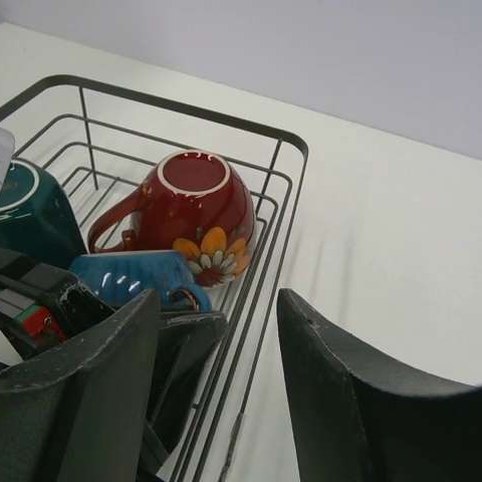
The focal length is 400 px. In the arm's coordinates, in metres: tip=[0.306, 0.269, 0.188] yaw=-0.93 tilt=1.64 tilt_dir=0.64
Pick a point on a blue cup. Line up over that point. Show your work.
Blue cup: pixel (117, 276)
Where the gripper would land: (198, 444)
Gap right in the picture ≈ -0.053 m
Gap up in the picture ≈ 0.054 m
Picture right, in the arm's axes = (cos(yaw), sin(yaw)) = (cos(-0.93), sin(-0.93)) = (0.598, -0.802)
Picture up, in the arm's axes = (-sin(yaw), cos(yaw)) = (0.802, 0.598)
Move = gap right * picture right + gap up * picture up = -0.053 * (0.598, -0.802) + 0.054 * (0.802, 0.598) = (0.012, 0.075) m
Target = tip + move = (0.306, 0.269) + (0.012, 0.075) = (0.318, 0.344) m
Length of the move = sqrt(0.012^2 + 0.075^2) = 0.076 m
Lined up before the move (within 0.02 m)? 0.076 >= 0.02, so no
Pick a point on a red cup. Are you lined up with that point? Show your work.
Red cup: pixel (191, 208)
Where the gripper would land: (198, 444)
Gap right in the picture ≈ -0.015 m
Gap up in the picture ≈ 0.130 m
Picture right, in the arm's axes = (cos(yaw), sin(yaw)) = (cos(-0.93), sin(-0.93)) = (0.598, -0.802)
Picture up, in the arm's axes = (-sin(yaw), cos(yaw)) = (0.802, 0.598)
Move = gap right * picture right + gap up * picture up = -0.015 * (0.598, -0.802) + 0.130 * (0.802, 0.598) = (0.095, 0.090) m
Target = tip + move = (0.306, 0.269) + (0.095, 0.090) = (0.401, 0.359) m
Length of the move = sqrt(0.095^2 + 0.090^2) = 0.131 m
Lined up (within 0.02 m)? 0.131 >= 0.02, so no
